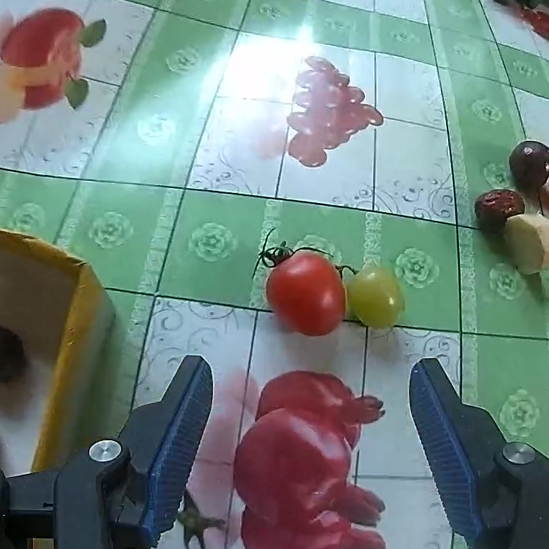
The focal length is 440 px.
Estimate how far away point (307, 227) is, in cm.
21.3
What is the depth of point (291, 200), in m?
0.219
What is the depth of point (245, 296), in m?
0.194
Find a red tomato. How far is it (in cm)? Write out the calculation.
Position in the image: (304, 284)
Opposite edges: (282, 261), (334, 327)
Apparent size = √((334 - 282)² + (327 - 261)²) = 84 px
True size ≈ 3.4 cm
Distance from the camera = focal length · true size / apparent size = 440 · 3.4 / 84 = 17.8 cm
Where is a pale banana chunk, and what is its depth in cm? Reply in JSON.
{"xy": [530, 236], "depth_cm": 19.9}
